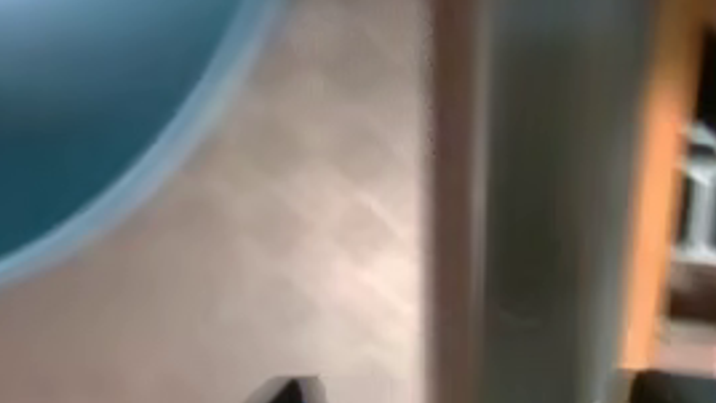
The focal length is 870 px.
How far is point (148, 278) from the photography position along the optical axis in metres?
0.187

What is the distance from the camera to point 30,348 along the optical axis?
0.203 meters

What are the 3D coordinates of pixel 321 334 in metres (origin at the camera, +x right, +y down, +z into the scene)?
(-0.007, 0.027, 0.181)

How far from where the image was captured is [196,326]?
0.618 ft

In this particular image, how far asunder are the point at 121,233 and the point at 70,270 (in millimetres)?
16

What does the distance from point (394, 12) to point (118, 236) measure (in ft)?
0.250

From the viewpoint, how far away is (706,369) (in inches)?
6.39

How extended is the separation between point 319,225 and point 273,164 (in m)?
0.015

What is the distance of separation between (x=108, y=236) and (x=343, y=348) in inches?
2.11

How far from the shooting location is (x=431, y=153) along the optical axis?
15.8cm

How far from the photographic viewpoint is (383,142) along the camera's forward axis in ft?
0.525

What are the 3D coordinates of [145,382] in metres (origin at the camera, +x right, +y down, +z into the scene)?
(-0.045, 0.039, 0.198)

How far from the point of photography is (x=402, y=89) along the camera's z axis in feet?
0.508

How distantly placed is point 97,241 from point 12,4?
0.168 feet

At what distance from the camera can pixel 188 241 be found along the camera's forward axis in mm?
181

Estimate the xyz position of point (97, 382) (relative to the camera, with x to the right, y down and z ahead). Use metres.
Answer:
(-0.057, 0.039, 0.202)

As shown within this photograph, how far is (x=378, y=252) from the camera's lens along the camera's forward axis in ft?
0.555
